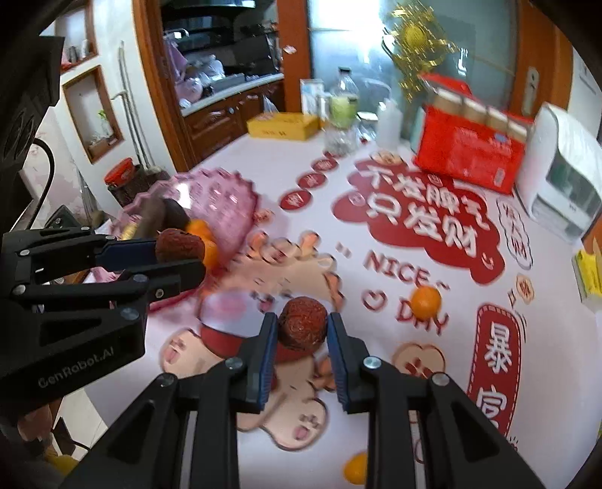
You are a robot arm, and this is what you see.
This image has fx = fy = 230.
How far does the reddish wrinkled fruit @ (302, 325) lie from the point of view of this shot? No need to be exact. 4 in
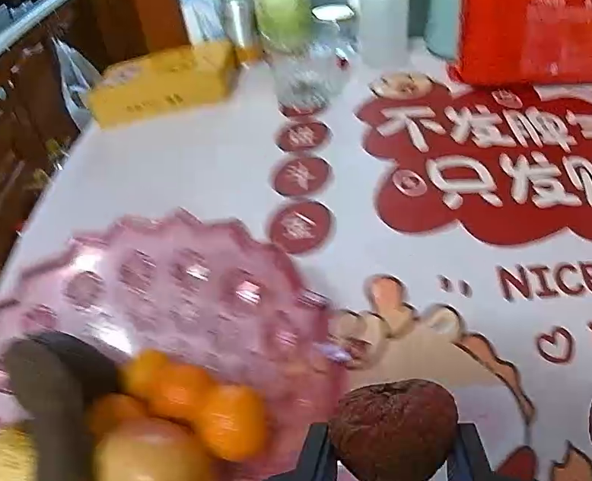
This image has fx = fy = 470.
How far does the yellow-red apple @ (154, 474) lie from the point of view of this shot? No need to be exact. 8 in
